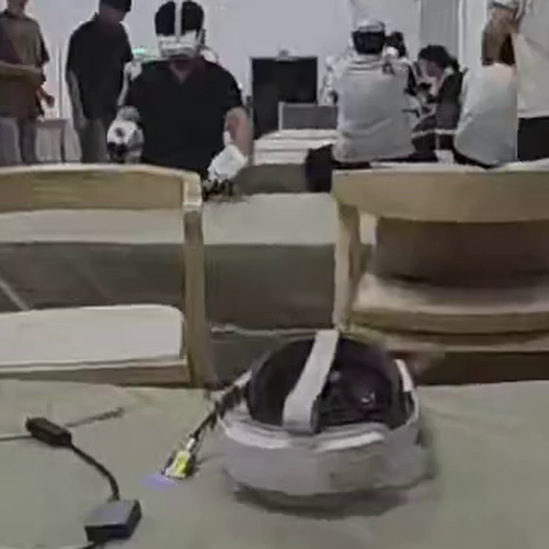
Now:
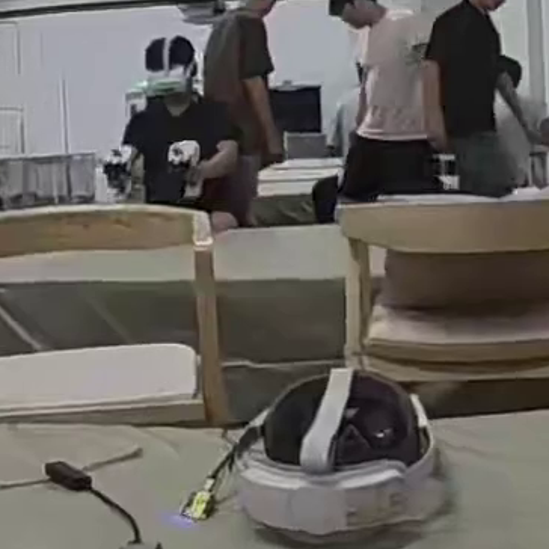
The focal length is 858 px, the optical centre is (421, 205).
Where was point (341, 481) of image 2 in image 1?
[323, 443]
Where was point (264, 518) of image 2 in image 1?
[244, 478]
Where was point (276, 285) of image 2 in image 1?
[265, 250]
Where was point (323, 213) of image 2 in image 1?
[315, 182]
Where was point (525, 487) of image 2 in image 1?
[509, 456]
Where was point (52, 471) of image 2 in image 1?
[32, 426]
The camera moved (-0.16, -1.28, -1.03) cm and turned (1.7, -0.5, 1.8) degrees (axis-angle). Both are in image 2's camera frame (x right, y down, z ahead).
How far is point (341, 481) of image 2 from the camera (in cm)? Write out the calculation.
Match in image 1: (323, 443)
Lens distortion: too large to triangulate
Depth by eye: about 72.8 cm
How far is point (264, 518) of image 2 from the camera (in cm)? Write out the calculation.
Match in image 1: (244, 478)
Lens distortion: too large to triangulate
Depth by eye: about 73.6 cm
